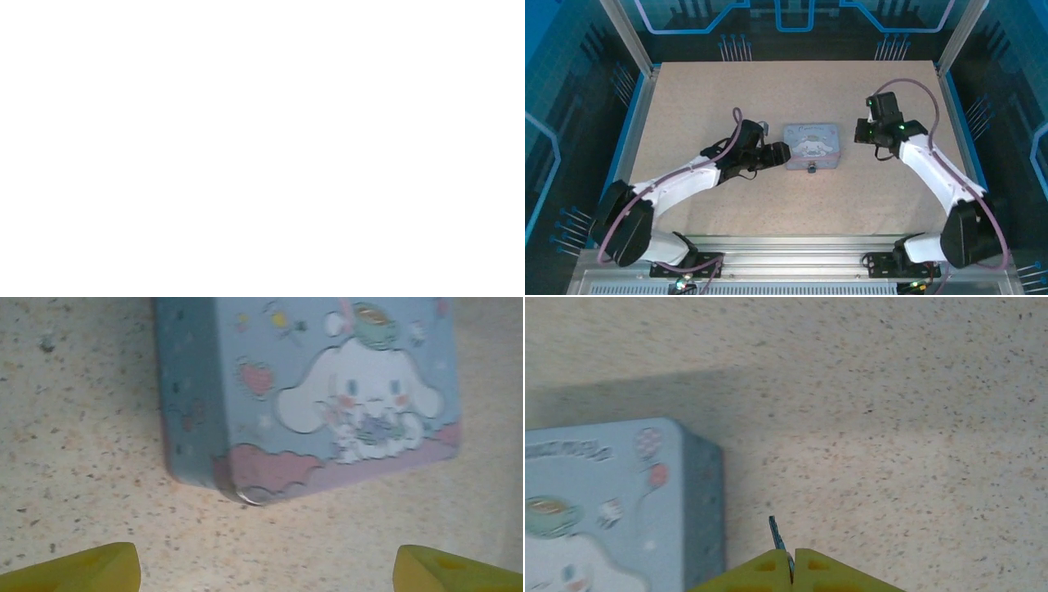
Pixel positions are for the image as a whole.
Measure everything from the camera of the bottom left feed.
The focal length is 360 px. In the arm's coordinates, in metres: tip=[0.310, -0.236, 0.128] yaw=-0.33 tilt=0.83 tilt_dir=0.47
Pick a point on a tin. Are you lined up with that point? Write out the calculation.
Tin: pixel (335, 347)
Going straight down, the gripper lands at: (132, 512)
Gap right in the image ~ 0.067 m
Gap up in the image ~ 0.079 m
Image right, in the arm's axes = (cos(yaw), sin(yaw)) = (cos(-0.33), sin(-0.33)) = (0.946, -0.324)
Image up, in the arm's axes = (-sin(yaw), cos(yaw)) = (0.324, 0.946)
Move = gap right * image right + gap up * image up = 0.067 * (0.946, -0.324) + 0.079 * (0.324, 0.946) = (0.089, 0.053) m
New position = tip + move = (0.310, -0.236) + (0.089, 0.053) = (0.399, -0.183) m
Distance to move = sqrt(0.089**2 + 0.053**2) = 0.104 m
Lined up (within 0.02 m)? 0.104 >= 0.02, so no
